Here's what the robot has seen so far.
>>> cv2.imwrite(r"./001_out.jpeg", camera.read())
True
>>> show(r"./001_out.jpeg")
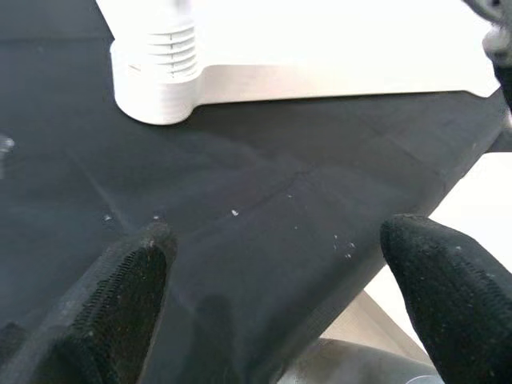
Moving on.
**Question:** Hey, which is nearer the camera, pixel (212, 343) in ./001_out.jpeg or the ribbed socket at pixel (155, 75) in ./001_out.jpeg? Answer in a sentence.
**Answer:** Pretty sure it's pixel (212, 343) in ./001_out.jpeg.

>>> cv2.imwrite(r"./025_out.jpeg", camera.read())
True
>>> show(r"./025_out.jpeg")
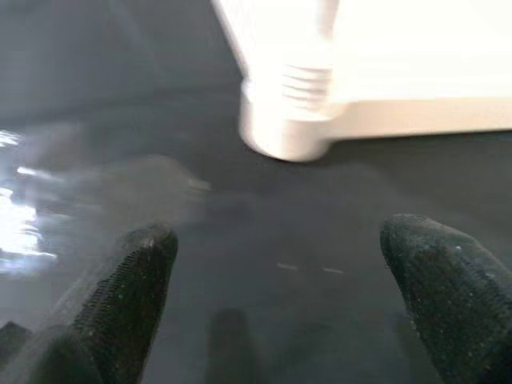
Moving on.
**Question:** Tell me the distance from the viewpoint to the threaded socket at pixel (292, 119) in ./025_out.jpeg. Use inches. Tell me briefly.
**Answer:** Around 8.2 inches.

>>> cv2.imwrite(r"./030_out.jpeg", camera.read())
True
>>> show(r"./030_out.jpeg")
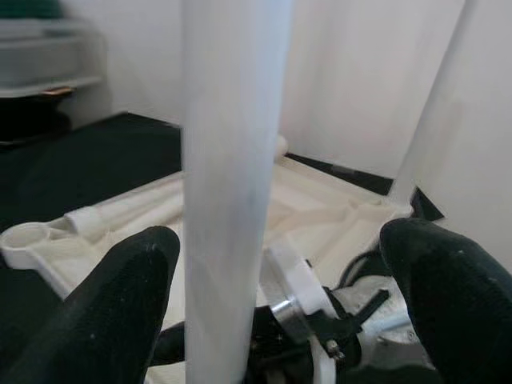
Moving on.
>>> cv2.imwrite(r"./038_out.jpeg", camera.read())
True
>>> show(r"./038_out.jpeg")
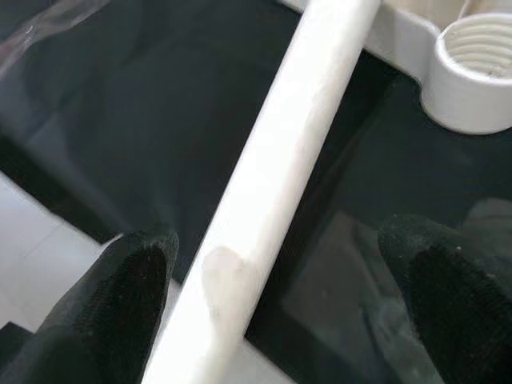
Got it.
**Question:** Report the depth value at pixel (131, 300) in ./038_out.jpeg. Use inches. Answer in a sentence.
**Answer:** It's about 2.8 inches away.

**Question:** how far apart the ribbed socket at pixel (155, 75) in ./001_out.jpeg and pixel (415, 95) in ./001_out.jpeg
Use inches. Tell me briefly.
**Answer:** Looks like 13.7 inches.

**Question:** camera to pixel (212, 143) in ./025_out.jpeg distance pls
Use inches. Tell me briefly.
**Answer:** Looks like 8.5 inches.

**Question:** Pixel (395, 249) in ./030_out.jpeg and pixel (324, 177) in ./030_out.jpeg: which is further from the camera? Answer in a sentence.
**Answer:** Pixel (324, 177) in ./030_out.jpeg is the more distant one.

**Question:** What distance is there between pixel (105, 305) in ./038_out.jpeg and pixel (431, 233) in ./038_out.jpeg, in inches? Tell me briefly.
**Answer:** Estimated: 2.9 inches.

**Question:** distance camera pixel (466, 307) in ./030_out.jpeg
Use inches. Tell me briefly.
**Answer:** 2.8 inches from the camera.

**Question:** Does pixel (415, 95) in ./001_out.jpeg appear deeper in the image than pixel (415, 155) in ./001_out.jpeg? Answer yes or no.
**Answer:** yes

